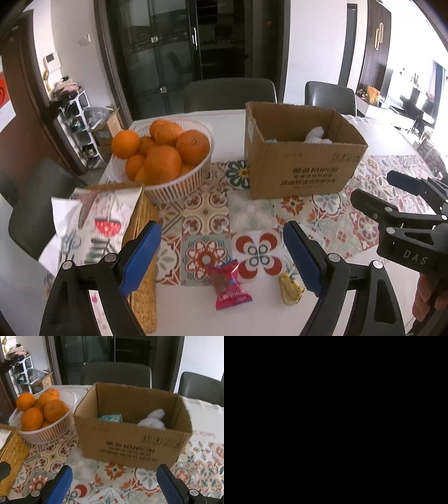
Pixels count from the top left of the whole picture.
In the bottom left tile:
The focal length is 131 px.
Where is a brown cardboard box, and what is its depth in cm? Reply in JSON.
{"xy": [133, 446], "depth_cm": 26.0}
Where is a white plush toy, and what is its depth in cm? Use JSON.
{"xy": [154, 421], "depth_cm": 31.6}
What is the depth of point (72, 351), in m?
1.343
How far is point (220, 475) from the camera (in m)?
0.286
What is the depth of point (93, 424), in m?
0.240
